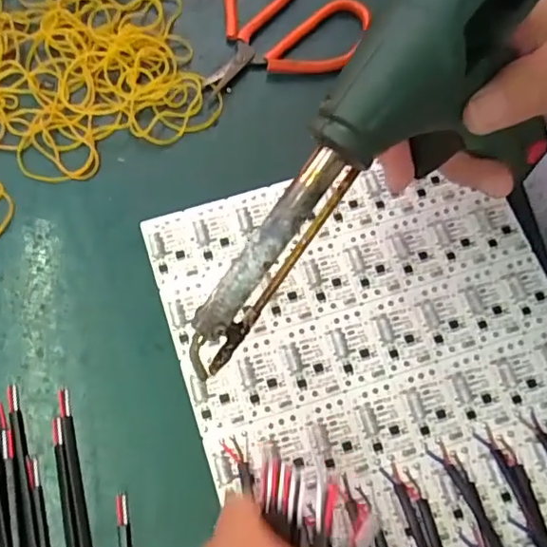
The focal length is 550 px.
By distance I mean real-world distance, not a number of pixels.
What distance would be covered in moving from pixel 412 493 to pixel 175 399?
0.409ft

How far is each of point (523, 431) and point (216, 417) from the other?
0.507ft

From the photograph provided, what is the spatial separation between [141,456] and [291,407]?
79 millimetres

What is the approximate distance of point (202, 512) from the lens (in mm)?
267

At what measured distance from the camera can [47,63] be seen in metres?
0.318

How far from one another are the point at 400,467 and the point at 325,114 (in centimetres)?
18.0

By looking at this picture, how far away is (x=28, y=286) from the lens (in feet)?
0.936

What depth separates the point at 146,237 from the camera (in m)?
0.300

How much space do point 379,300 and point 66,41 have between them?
23.8 cm

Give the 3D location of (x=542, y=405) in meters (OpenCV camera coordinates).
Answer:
(0.134, 0.066, 0.302)

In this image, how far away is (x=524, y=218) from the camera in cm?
33.0

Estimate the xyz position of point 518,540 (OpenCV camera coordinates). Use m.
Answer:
(0.114, 0.126, 0.282)

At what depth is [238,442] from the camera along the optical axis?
0.279 m

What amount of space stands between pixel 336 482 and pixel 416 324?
0.092 metres

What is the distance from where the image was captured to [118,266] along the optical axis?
11.64 inches

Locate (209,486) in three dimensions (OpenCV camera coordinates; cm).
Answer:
(-3.3, 10.3, 27.0)

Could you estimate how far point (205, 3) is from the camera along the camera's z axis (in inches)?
13.52

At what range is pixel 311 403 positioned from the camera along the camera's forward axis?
0.947ft
